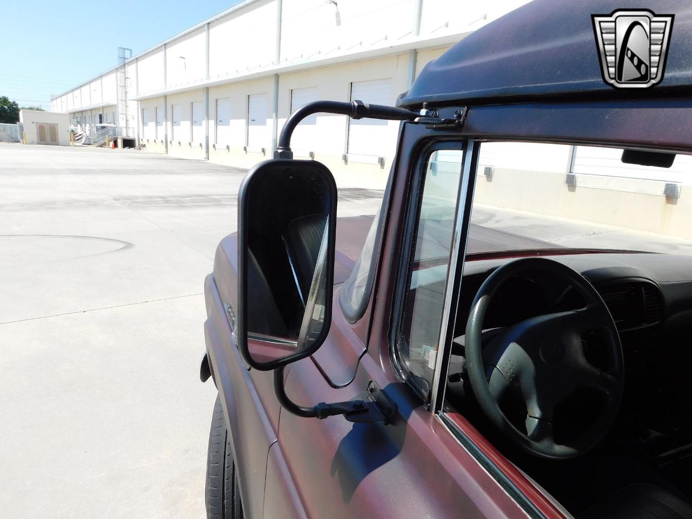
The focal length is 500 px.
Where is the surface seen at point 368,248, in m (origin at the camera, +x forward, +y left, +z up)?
(1.33, -0.06, 0.03)

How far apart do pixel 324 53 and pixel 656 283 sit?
20.0 metres

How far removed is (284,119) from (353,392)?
2181cm

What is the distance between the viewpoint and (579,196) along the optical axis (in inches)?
56.7

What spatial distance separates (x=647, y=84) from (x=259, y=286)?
2.54 ft

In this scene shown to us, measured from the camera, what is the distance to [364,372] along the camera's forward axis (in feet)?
4.06

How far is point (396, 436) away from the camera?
1.06 meters

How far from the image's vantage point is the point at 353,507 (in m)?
1.03

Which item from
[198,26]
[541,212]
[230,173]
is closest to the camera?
[541,212]

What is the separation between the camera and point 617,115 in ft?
2.31

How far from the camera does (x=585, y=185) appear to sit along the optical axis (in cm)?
131

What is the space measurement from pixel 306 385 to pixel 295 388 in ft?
0.21

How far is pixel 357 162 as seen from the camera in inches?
719

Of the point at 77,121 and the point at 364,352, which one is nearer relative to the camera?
the point at 364,352

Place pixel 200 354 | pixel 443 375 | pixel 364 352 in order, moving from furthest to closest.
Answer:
pixel 200 354
pixel 364 352
pixel 443 375

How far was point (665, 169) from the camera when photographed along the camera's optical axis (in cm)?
102

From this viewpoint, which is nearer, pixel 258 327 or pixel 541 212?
pixel 258 327

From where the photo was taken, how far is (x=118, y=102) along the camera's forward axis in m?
48.9

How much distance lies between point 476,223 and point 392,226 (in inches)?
7.5

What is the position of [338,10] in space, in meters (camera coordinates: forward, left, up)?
(18.78, 0.30, 9.45)

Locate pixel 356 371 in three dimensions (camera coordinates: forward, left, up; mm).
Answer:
(1273, -27, -287)

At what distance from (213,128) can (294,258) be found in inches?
1222

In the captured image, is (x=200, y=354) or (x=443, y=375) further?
(x=200, y=354)
